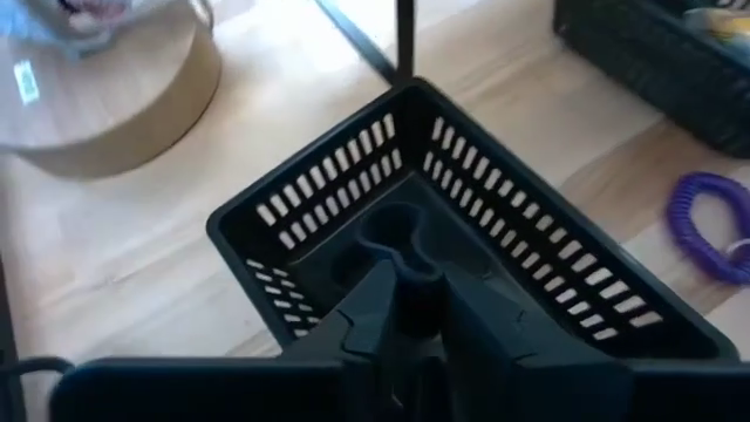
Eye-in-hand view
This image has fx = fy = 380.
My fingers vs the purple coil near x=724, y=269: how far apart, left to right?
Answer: Something like 0.149 metres to the right.
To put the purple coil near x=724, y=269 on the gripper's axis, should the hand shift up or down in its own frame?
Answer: You'd move down.
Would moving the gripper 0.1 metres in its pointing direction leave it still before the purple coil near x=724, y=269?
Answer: Nope
